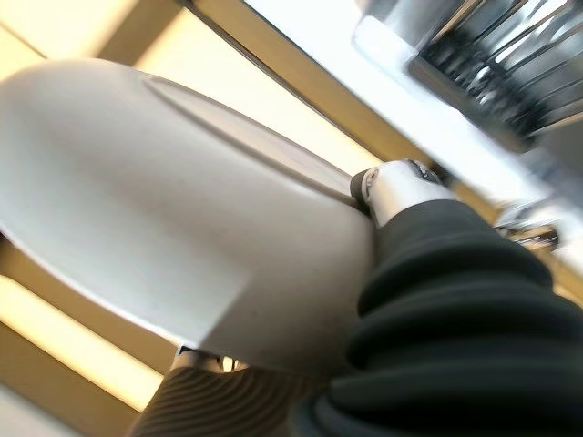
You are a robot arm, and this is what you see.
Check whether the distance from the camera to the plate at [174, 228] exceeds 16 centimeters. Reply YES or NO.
NO

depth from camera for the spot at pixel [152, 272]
That's 6.4 centimeters.

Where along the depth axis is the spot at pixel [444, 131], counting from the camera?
Close to 43.5 centimeters.

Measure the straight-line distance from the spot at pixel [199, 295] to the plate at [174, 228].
That's roughly 1.7 centimeters.

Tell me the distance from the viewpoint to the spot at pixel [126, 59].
Around 43.6 centimeters.

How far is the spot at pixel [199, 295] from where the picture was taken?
Maybe 6.5 centimeters.

